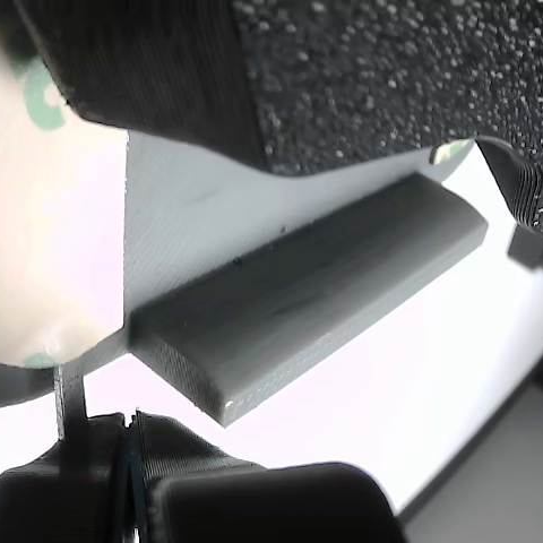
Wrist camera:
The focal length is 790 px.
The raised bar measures 23 millimetres across.
